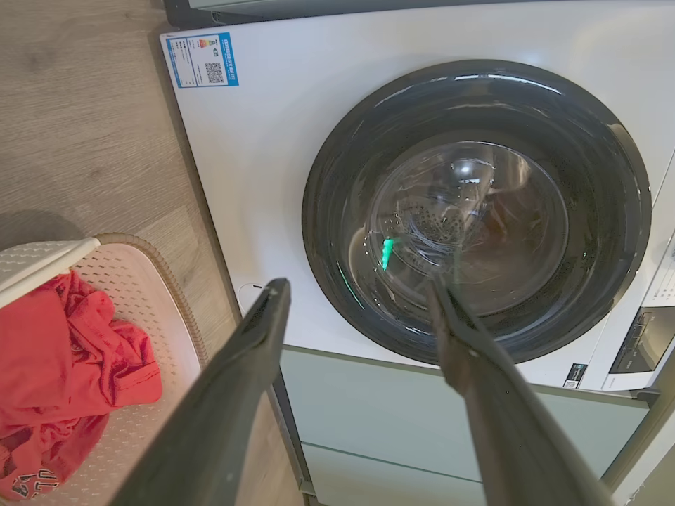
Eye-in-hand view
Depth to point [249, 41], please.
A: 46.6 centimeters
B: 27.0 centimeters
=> A
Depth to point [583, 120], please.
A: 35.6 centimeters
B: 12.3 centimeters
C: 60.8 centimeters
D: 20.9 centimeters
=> A
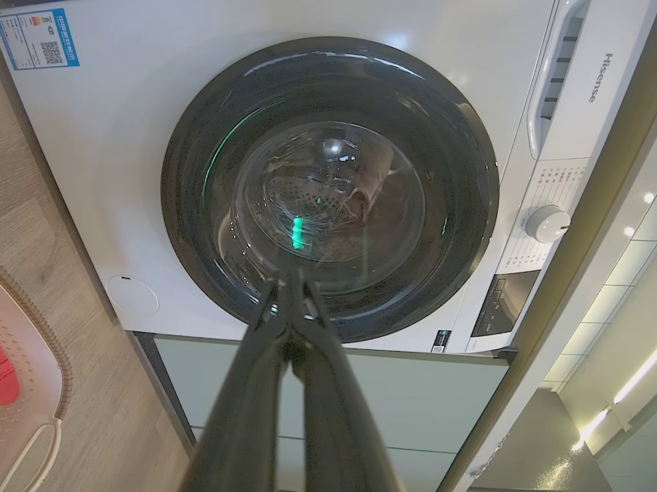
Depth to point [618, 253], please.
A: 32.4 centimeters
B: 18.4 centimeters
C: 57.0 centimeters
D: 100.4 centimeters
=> C
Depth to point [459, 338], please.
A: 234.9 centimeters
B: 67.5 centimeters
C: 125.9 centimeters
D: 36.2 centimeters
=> B
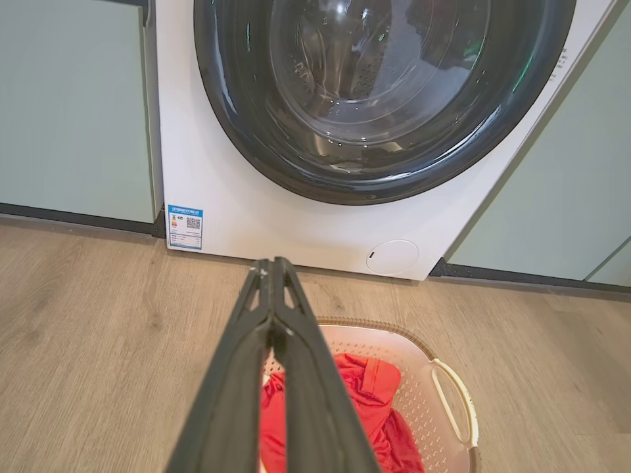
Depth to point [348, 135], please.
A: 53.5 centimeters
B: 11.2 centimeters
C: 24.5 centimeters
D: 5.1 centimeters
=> A
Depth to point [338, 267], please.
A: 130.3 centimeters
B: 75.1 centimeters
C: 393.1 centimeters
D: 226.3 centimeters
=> B
